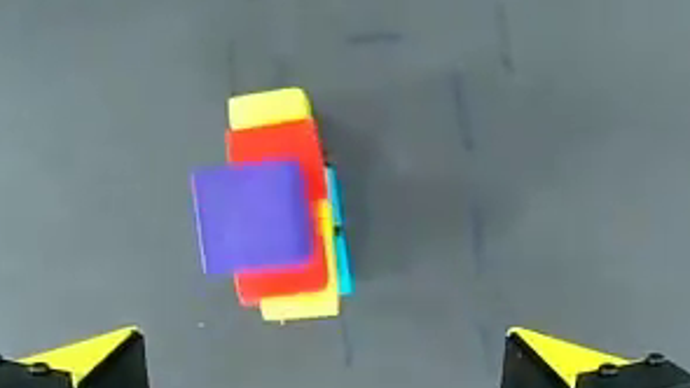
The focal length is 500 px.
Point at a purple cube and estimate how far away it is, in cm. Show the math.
Position in the image: (251, 204)
Opposite edges: (198, 225), (309, 207)
Span in pixels = sqrt((309 - 198)**2 + (225 - 207)**2) = 112 px
Actual span ~ 3.3 cm
Depth = focal length * actual span / span in pixels = 500 * 3.3 / 112 = 14.7 cm
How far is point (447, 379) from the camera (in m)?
0.273
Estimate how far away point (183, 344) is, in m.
0.280
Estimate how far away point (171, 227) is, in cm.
28.4
